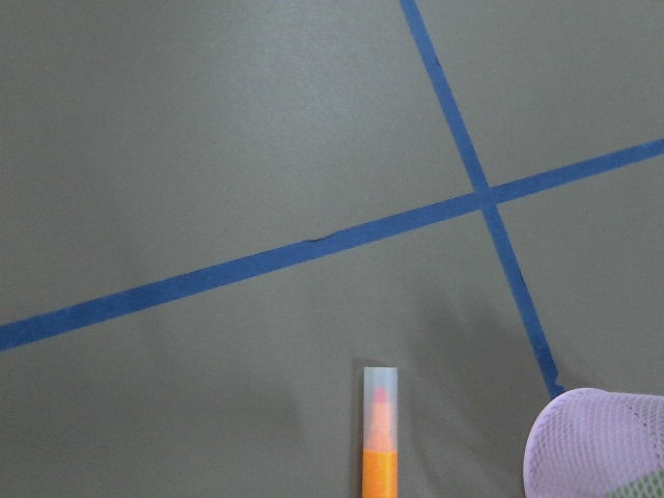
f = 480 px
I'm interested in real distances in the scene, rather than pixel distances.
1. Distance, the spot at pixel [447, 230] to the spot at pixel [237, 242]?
The distance is about 0.11 m.
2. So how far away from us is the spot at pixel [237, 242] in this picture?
It's about 0.23 m away.
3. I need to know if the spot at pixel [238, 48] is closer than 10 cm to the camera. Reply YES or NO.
NO.
